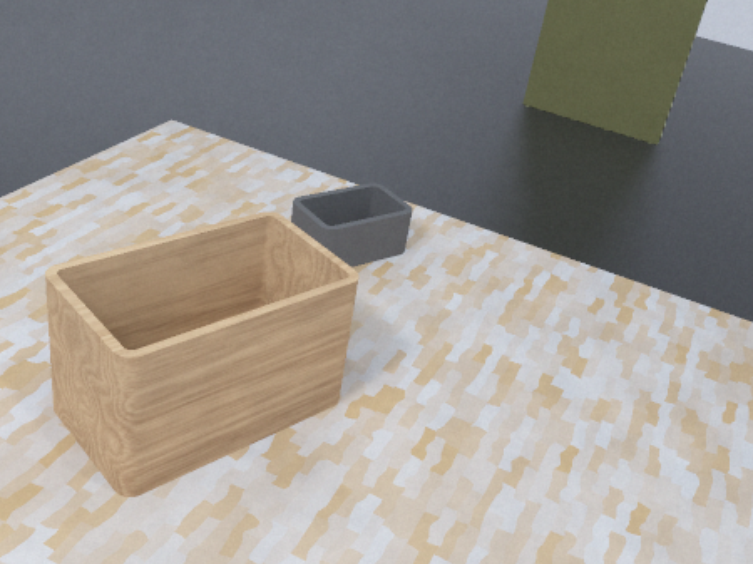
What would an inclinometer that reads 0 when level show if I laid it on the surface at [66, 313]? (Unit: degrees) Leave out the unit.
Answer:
89
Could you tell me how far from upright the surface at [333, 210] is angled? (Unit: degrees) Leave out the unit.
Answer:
0
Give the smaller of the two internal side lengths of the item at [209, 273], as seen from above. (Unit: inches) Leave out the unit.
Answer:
4.2
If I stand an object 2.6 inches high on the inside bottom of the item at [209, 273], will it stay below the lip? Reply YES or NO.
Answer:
YES
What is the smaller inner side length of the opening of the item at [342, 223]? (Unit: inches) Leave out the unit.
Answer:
2.3
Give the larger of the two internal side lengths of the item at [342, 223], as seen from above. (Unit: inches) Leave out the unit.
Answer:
4.1
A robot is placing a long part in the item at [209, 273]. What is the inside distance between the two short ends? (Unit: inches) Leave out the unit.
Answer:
7.3
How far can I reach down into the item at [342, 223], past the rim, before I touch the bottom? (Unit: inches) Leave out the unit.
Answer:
1.8
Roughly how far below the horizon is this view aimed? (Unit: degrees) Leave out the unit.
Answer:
32
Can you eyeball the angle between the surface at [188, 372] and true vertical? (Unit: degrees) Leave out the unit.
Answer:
0
